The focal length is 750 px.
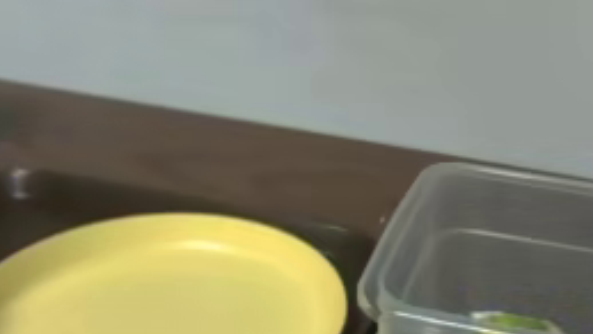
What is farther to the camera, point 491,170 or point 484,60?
point 484,60

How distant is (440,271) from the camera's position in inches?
13.31

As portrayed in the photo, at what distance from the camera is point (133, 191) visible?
20.97 inches

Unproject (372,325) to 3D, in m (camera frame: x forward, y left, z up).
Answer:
(0.388, -0.040, -0.084)

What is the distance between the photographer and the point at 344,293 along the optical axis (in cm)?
41.9

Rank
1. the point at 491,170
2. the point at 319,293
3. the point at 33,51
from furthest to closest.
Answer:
1. the point at 33,51
2. the point at 319,293
3. the point at 491,170

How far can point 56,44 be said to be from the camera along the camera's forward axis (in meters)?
0.725

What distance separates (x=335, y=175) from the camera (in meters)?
0.581

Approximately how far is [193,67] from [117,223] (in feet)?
0.796

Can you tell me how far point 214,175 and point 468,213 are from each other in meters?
0.275

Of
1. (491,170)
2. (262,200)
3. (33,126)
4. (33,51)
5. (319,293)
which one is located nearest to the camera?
(491,170)

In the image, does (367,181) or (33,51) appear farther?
(33,51)

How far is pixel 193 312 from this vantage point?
40.9 centimetres

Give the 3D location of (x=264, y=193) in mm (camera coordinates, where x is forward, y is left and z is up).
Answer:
(551, 20, -20)

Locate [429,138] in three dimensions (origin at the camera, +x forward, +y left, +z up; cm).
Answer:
(61.6, -11.1, 2.4)

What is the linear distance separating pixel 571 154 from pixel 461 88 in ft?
0.337

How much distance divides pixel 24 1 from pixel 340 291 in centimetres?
45.5

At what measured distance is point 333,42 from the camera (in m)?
0.618

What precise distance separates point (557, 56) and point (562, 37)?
1.4 centimetres

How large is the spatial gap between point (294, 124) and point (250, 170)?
0.300 ft

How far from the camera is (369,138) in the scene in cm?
63.8

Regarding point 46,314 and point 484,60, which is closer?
point 46,314

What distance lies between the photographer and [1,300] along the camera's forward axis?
16.05 inches
